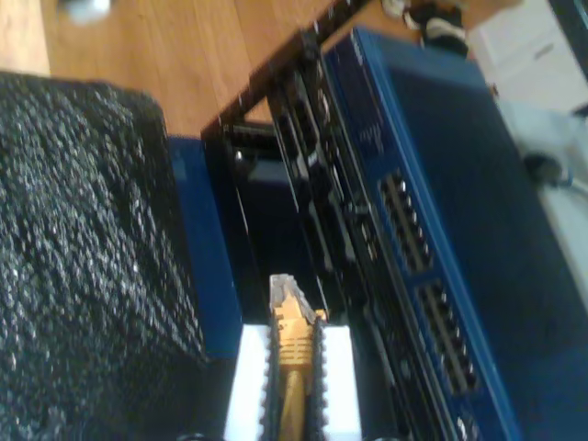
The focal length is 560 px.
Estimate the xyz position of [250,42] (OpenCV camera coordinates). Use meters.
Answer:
(-0.190, -0.664, 2.119)

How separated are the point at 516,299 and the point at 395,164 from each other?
163 millimetres

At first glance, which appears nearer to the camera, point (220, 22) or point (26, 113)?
point (26, 113)

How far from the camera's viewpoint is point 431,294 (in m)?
0.457

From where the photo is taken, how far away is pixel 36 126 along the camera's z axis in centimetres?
50.5

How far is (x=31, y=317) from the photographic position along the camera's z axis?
1.478 feet

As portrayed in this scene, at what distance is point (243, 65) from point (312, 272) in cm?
162.6

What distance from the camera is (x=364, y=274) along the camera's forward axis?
0.494 m

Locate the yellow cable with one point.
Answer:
(294, 363)

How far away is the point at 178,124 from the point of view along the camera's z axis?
1741 millimetres

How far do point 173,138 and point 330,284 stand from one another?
0.898 ft

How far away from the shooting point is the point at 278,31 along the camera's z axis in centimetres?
226.6

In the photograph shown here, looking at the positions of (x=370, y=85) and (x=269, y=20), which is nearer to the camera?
(x=370, y=85)

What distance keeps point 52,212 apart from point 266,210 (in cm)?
25.5

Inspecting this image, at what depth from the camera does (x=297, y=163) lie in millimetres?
544

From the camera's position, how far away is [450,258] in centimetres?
45.8

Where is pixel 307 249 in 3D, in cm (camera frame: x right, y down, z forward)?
(0.7, 3.1, 55.9)

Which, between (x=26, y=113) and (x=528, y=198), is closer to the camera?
(x=26, y=113)
